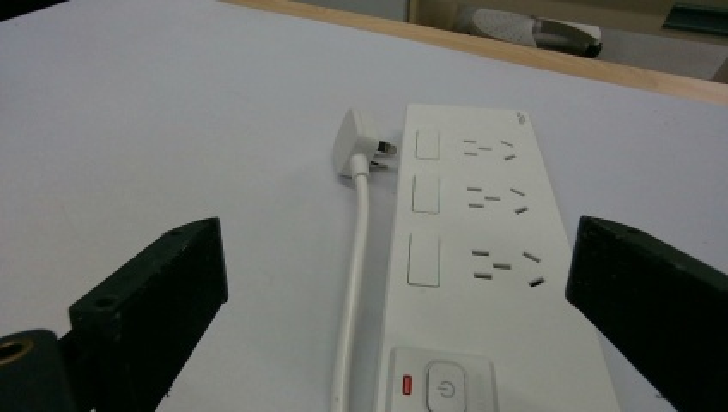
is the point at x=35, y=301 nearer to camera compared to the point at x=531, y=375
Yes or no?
no

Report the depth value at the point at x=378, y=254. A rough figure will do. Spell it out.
eight inches

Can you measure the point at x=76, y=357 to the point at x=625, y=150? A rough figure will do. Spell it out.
twelve inches

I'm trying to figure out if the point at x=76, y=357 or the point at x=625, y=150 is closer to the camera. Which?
the point at x=76, y=357

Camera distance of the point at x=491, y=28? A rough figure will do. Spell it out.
sixty-five inches

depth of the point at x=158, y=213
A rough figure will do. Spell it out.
nine inches

